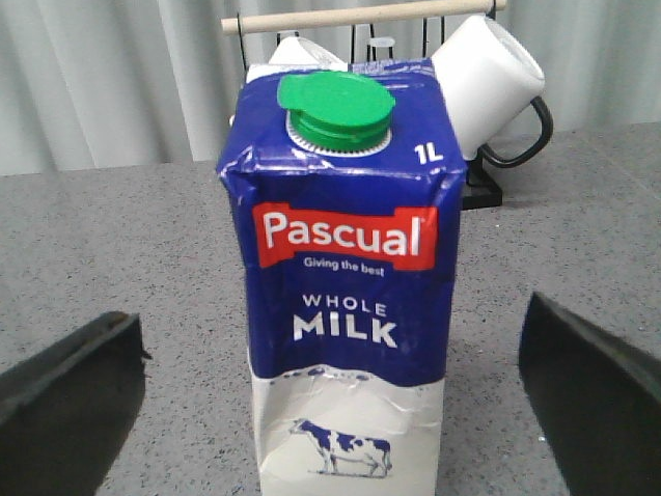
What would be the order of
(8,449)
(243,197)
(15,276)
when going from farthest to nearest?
(15,276) → (243,197) → (8,449)

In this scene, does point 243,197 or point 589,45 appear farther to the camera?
point 589,45

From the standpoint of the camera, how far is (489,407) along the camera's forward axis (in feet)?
0.989

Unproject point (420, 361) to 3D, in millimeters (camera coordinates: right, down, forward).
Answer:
(30, 38, 172)

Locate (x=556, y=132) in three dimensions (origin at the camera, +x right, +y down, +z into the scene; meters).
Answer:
(0.282, -0.145, 0.633)

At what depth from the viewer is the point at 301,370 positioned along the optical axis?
181 mm

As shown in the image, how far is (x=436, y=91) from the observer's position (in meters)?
0.174

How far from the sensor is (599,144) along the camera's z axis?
23.23 inches

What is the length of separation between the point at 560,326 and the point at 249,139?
3.98 inches

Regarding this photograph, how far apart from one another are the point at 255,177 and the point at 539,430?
9.11 inches

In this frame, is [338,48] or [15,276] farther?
[338,48]

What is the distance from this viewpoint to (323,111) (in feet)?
0.470

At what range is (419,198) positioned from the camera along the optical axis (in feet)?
0.464

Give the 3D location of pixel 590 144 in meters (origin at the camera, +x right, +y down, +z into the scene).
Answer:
(0.303, -0.121, 0.592)

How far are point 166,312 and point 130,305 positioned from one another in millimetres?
33

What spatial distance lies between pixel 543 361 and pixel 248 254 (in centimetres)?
9.0

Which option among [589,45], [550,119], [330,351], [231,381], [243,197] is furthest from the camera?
[589,45]

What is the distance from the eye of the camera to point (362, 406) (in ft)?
0.612

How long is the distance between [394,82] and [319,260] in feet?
0.235

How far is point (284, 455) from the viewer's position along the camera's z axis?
204 mm

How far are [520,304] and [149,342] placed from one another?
26.7cm

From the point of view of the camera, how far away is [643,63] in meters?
0.610

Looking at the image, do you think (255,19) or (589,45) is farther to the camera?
(589,45)
